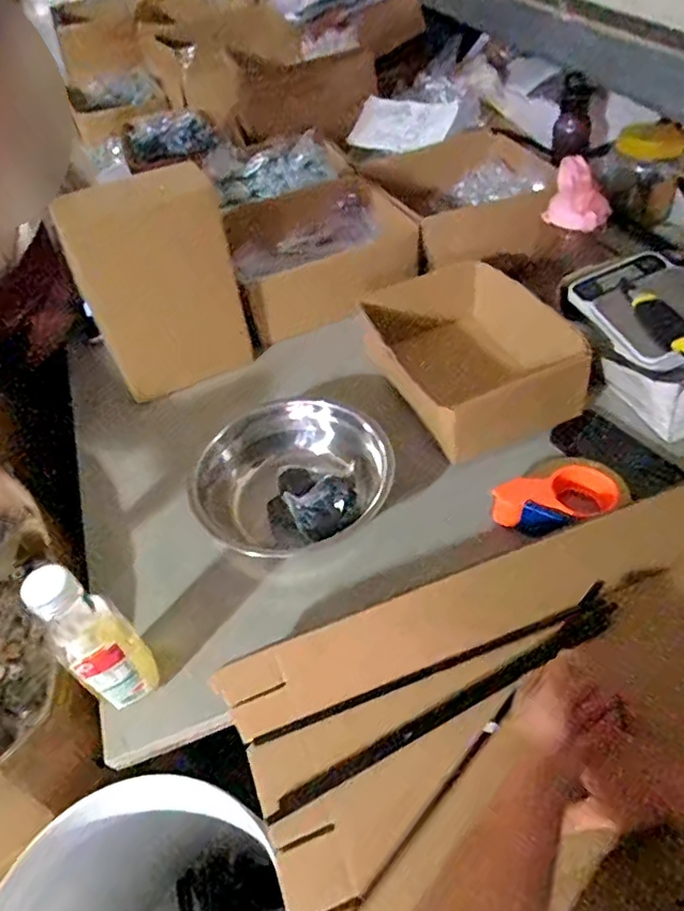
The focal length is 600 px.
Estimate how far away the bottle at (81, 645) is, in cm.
57.1
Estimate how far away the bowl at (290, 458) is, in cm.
77.0
